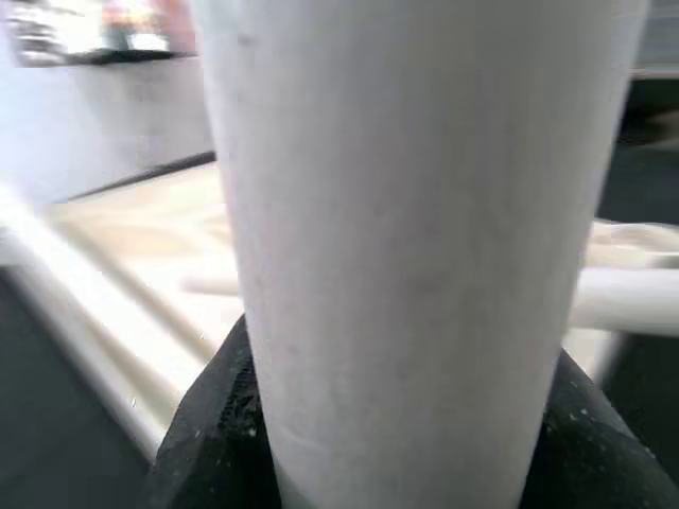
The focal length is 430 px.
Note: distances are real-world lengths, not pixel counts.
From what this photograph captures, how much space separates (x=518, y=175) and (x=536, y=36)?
1.3cm

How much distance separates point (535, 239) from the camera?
48 mm

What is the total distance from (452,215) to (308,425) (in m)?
0.031

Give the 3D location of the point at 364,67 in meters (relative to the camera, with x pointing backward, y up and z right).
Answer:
(-0.038, 0.017, 0.002)

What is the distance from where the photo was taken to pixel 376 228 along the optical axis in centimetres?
4.6

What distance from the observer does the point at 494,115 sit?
0.133 feet

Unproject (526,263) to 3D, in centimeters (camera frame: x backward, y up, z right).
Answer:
(-4.9, -0.1, 2.1)

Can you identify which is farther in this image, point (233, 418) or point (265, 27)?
point (233, 418)

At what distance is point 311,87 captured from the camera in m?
0.040

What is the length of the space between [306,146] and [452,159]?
0.047 ft

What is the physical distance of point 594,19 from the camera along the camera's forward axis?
0.125ft

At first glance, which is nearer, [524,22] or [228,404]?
[524,22]

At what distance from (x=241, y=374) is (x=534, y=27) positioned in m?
0.058

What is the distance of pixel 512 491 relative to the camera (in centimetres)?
6.1

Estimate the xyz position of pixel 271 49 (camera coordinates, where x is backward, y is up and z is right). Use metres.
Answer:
(-0.040, 0.019, -0.006)

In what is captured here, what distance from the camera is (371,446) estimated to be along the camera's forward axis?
0.054m

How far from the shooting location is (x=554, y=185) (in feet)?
0.149

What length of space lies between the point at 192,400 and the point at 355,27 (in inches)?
2.13

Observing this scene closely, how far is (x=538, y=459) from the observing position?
0.061m
